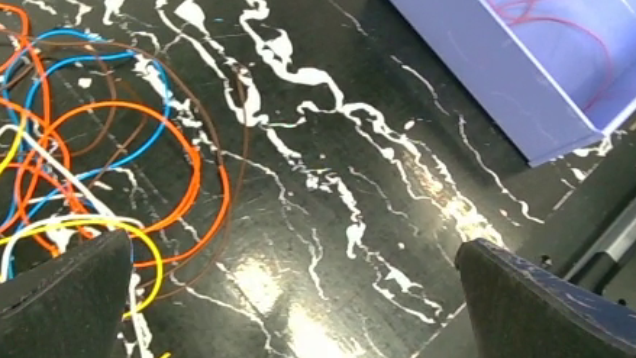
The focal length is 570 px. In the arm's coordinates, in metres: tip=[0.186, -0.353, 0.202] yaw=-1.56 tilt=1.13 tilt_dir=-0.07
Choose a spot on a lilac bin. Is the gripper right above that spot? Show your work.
Lilac bin: pixel (562, 54)
Spot straight below the gripper: (246, 294)
Error right in the picture ≈ 0.216 m
Error up in the picture ≈ 0.171 m
Picture right, in the arm's axes = (cos(yaw), sin(yaw)) = (cos(-1.56), sin(-1.56)) = (0.011, -1.000)
Picture up, in the arm's axes = (-sin(yaw), cos(yaw)) = (1.000, 0.011)
Move = error right * picture right + error up * picture up = 0.216 * (0.011, -1.000) + 0.171 * (1.000, 0.011) = (0.173, -0.214) m
Target = tip + move = (0.186, -0.353) + (0.173, -0.214) = (0.359, -0.567) m
Length of the move = sqrt(0.173^2 + (-0.214)^2) = 0.275 m
Lined up (within 0.02 m)? 0.275 >= 0.02, so no
